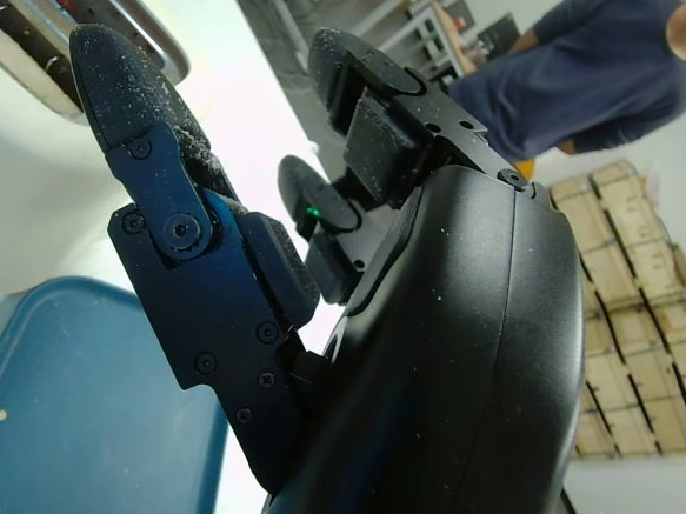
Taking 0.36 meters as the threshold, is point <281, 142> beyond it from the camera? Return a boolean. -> true
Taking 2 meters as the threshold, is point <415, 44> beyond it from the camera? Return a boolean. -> true
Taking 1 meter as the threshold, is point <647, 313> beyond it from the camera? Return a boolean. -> true
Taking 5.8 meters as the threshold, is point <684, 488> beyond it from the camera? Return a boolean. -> false
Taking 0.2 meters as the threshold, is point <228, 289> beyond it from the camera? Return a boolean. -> false
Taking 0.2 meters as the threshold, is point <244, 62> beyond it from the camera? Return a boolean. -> true
